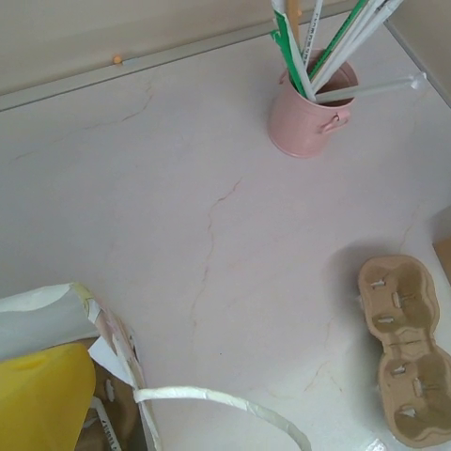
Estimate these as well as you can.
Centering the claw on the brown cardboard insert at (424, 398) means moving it 18.3 cm right and 31.3 cm down.
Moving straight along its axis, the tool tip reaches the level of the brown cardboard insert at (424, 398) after 24.3 cm.
